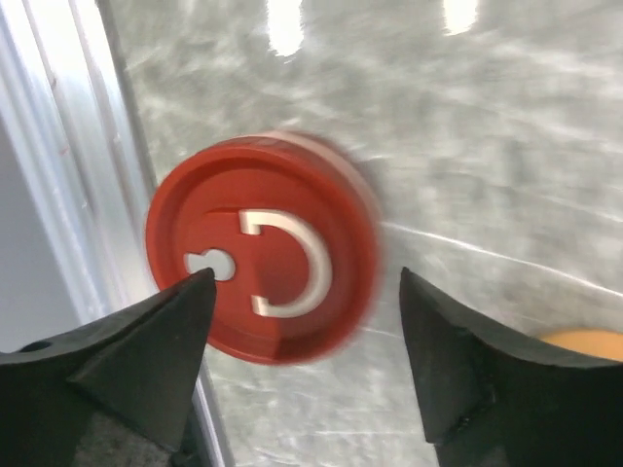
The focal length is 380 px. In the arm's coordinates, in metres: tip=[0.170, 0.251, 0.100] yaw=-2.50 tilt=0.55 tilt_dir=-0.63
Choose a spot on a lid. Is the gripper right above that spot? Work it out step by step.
Lid: pixel (271, 209)
Where the gripper would land: (316, 254)
Offset right in the image ≈ -0.021 m
Offset up in the image ≈ 0.018 m
Image right, in the arm's axes = (cos(yaw), sin(yaw)) = (cos(-2.50), sin(-2.50)) = (-0.801, -0.598)
Image up, in the arm's axes = (-sin(yaw), cos(yaw)) = (0.598, -0.801)
Move = offset right * image right + offset up * image up = -0.021 * (-0.801, -0.598) + 0.018 * (0.598, -0.801) = (0.028, -0.002) m
Goal = tip + move = (0.170, 0.251) + (0.028, -0.002) = (0.198, 0.249) m
Length of the move = sqrt(0.028^2 + (-0.002)^2) = 0.028 m
Lined up (within 0.02 m)? 0.028 >= 0.02, so no
